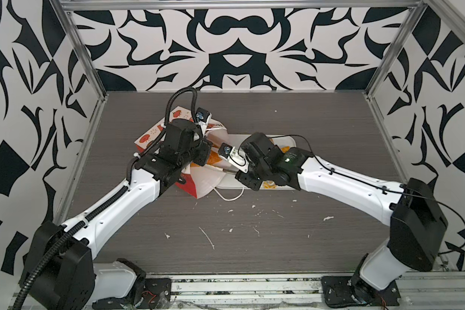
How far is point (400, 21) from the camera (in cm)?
102.0
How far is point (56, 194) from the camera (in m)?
0.95
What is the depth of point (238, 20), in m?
1.03
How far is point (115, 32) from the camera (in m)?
1.05
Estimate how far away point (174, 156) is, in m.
0.62
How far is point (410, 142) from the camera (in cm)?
102.3
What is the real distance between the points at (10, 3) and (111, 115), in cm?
53.4
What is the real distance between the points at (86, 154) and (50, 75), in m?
0.31
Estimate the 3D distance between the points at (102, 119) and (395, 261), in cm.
108.9
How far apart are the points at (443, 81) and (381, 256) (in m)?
0.61
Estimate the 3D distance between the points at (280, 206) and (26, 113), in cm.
80.9
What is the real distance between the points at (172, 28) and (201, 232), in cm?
71.5
